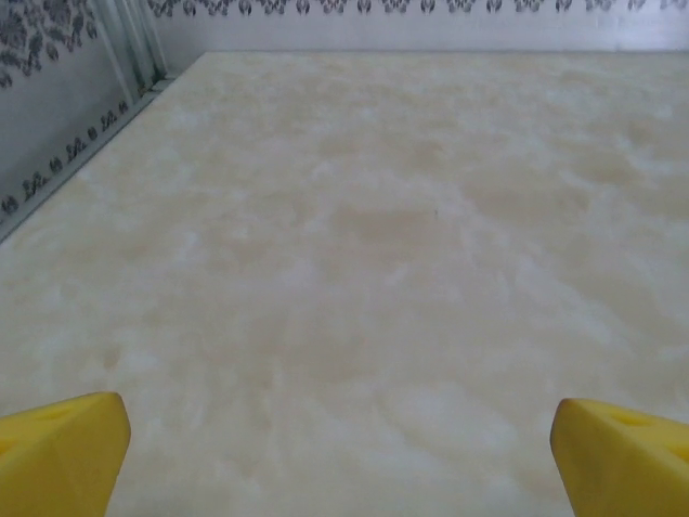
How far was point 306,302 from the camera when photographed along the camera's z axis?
0.200 meters

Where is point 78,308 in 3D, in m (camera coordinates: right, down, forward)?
(-0.130, 0.024, 0.204)

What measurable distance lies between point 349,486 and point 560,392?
0.087 meters

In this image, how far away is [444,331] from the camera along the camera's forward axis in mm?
185

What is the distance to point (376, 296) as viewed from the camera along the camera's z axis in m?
0.201

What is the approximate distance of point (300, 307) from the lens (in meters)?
0.199

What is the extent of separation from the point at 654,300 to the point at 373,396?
0.136 m

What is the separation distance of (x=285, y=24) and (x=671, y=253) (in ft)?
1.281

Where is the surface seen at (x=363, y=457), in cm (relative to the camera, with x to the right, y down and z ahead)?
(0.7, 7.0, 14.8)

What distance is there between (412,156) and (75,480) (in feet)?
0.839

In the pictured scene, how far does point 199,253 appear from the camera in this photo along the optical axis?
229mm

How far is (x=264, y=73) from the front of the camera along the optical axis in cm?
41.0

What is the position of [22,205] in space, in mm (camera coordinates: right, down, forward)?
(-262, -43, 338)

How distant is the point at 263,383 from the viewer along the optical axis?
0.171m

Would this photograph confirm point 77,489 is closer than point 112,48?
Yes

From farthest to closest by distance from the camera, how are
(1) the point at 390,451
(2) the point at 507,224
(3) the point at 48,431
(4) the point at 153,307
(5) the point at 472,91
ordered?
(5) the point at 472,91
(2) the point at 507,224
(4) the point at 153,307
(1) the point at 390,451
(3) the point at 48,431

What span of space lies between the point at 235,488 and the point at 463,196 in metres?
0.192

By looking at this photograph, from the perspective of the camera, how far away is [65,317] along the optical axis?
0.201 meters

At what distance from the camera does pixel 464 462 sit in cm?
14.6

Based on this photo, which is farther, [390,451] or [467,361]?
[467,361]

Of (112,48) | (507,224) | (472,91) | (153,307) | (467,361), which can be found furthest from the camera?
(112,48)

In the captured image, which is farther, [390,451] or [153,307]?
[153,307]

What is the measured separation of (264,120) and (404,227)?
0.167 m
